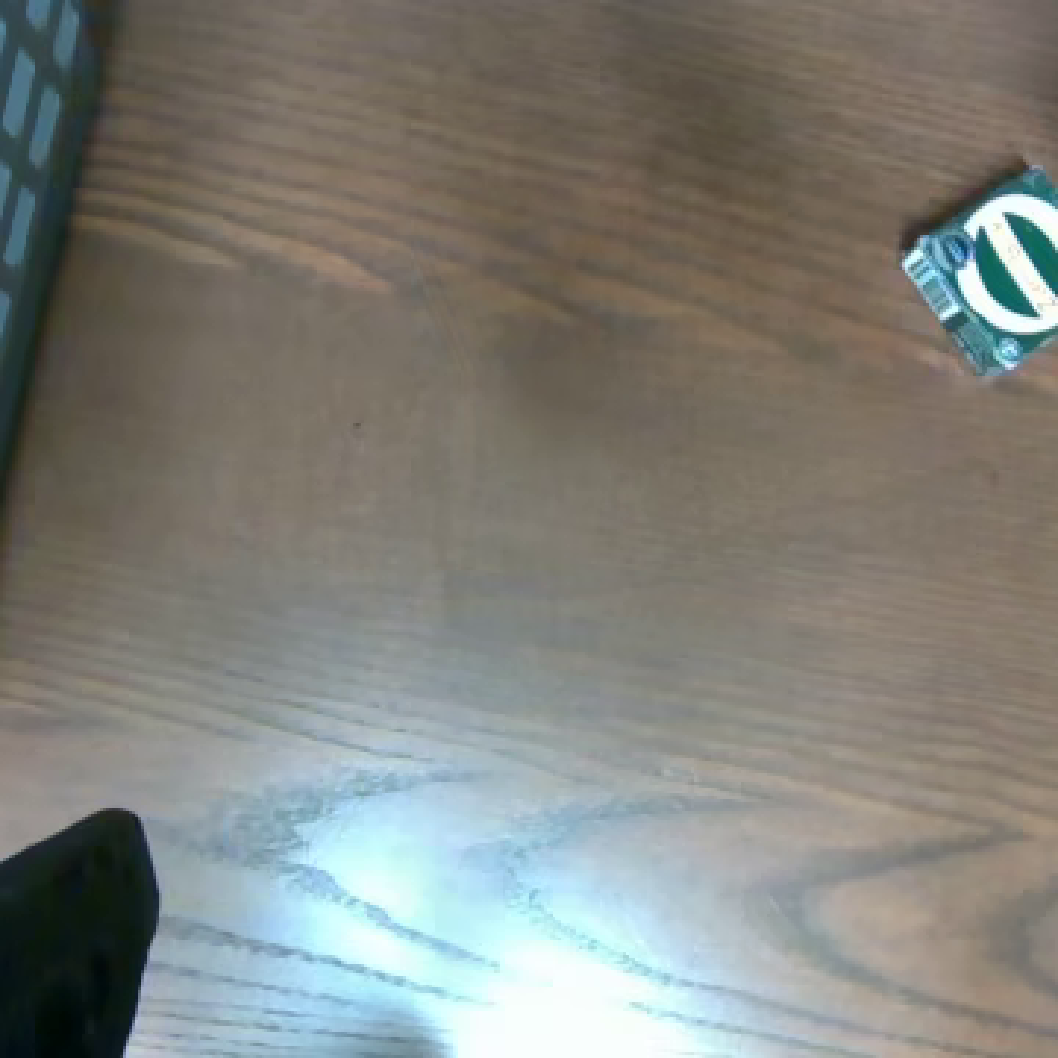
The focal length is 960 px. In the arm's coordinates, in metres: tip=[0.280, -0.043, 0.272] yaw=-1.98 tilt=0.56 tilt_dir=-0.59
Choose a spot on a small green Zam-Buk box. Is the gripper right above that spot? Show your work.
Small green Zam-Buk box: pixel (1006, 268)
Going straight down, the gripper lands at: (523, 684)
Error right in the picture ≈ 0.194 m
Error up in the picture ≈ 0.169 m
Picture right, in the arm's axes = (cos(yaw), sin(yaw)) = (cos(-1.98), sin(-1.98)) = (-0.398, -0.917)
Picture up, in the arm's axes = (-sin(yaw), cos(yaw)) = (0.917, -0.398)
Move = error right × picture right + error up × picture up = 0.194 × (-0.398, -0.917) + 0.169 × (0.917, -0.398) = (0.078, -0.245) m
Goal = tip + move = (0.280, -0.043) + (0.078, -0.245) = (0.358, -0.288) m
Length of the move = √(0.078² + (-0.245)²) = 0.257 m
Lined up (within 0.02 m)? 0.257 ≥ 0.02, so no
